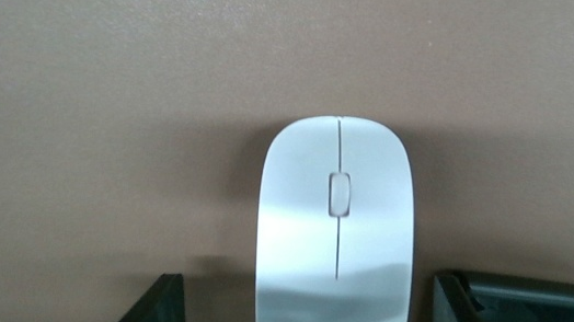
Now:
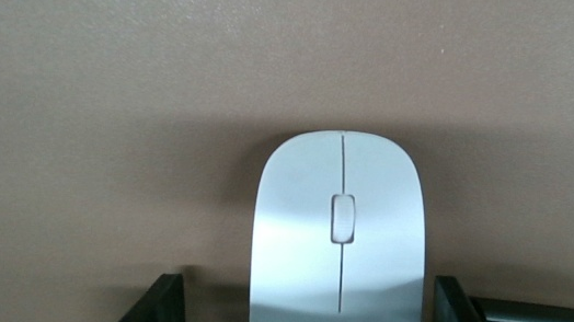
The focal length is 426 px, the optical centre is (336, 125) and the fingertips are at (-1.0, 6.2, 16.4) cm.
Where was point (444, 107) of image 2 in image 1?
[432, 97]
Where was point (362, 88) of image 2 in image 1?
[356, 78]
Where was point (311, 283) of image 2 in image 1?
[311, 263]
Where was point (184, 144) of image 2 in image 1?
[196, 129]
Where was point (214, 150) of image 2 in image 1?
[222, 135]
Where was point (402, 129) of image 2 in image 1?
[394, 117]
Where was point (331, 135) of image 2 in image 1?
[328, 120]
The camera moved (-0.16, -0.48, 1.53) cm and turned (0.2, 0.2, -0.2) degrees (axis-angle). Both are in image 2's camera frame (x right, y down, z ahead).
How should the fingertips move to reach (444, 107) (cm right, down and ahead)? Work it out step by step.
In image 1: (432, 97)
Lens distortion: small
Corrected for the turn = (432, 97) rotated by (-0.2, -0.2, 0.2) degrees = (431, 99)
Parallax in x = 431 - 444 = -13 px
Pixels from centre = 431 - 336 = 95 px
Depth = (focal length * move right - pixels from centre * move ahead) / parallax = (426 * (-0.16) - 95 * 1.53) / (-13) = (-68.16 - 145.35) / (-13) = -213.51 / (-13) = 16.4 cm
Right of the camera = (x - centre x) * depth / focal length = (444 - 336) * 16.4 / 426 = 4.2 cm
Down from the camera = (y - centre y) * depth / focal length = (107 - 125) * 16.4 / 426 = -0.7 cm
Offset = (right, down, depth) - fingertips = (4.2, -0.7, 16.4) - (-1.0, 6.2, 16.4) = (5.2, -6.9, 0.0) cm
Between the fingers? no
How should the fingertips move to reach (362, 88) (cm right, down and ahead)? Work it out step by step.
In image 1: (356, 78)
Lens distortion: small
Corrected for the turn = (356, 78) rotated by (-0.2, -0.2, 0.2) degrees = (355, 80)
Parallax in y = 80 - 88 = -8 px, too small to triangulate
Depth by eye ~ 15.3 cm
Right of the camera = (x - centre x) * depth / focal length = (362 - 336) * 15.3 / 426 = 0.9 cm
Down from the camera = (y - centre y) * depth / focal length = (88 - 125) * 15.3 / 426 = -1.3 cm
Offset = (right, down, depth) - fingertips = (0.9, -1.3, 15.3) - (-1.0, 6.2, 16.4) = (1.9, -7.5, -1.1) cm
Between the fingers? no
